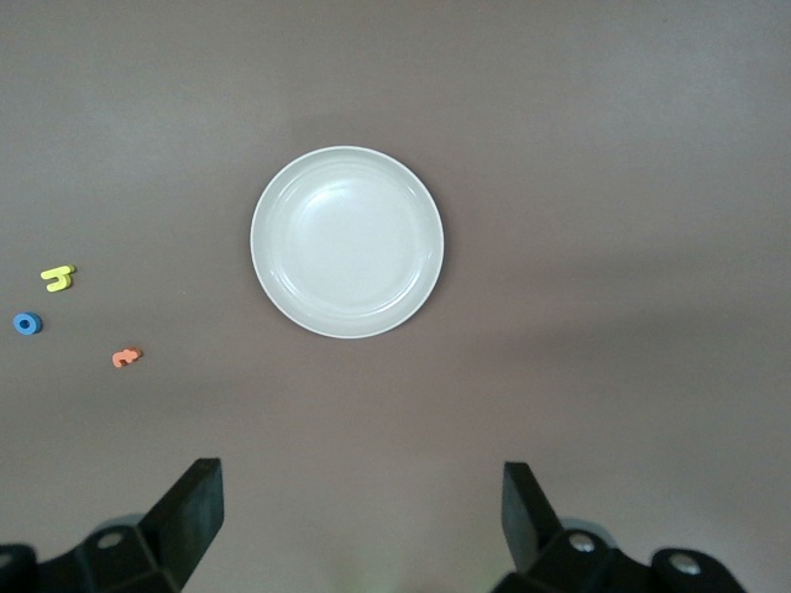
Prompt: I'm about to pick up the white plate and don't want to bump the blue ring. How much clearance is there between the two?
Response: ~0.261 m

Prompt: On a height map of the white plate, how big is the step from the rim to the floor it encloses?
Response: ~0.018 m

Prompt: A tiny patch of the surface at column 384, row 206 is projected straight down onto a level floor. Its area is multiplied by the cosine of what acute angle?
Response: ~3 deg

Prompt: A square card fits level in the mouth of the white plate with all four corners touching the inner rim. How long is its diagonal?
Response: ~0.187 m

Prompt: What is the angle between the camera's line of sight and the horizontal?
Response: ~76 deg

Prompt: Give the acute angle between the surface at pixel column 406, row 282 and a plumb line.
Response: ~67 deg

